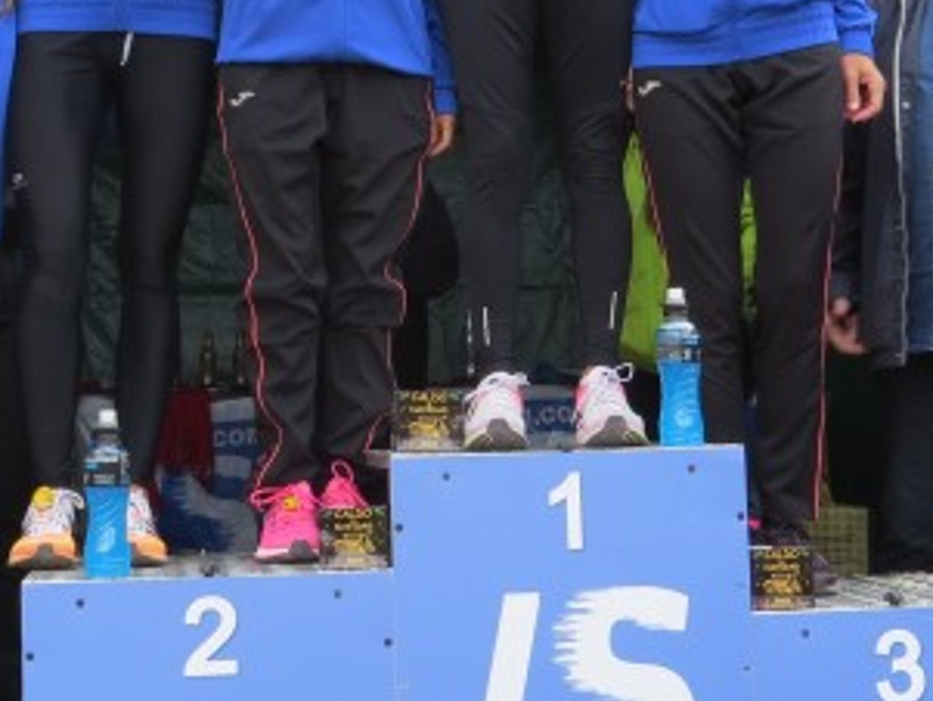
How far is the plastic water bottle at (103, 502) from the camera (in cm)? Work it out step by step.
Edges: (108, 406), (108, 577)
True span ≈ 25.3 cm
Span in the image = 577 - 406 = 171 px
Focal length ≈ 1920 px
Distance = focal length × true span / span in the image = 1920 × 25.3 / 171 = 284.1 cm
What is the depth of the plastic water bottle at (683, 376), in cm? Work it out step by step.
Edges: (676, 286), (681, 446)
True span ≈ 24.6 cm
Span in the image = √((681 - 676)² + (446 - 286)²) = 160 px
Distance = focal length × true span / span in the image = 1920 × 24.6 / 160 = 295.2 cm
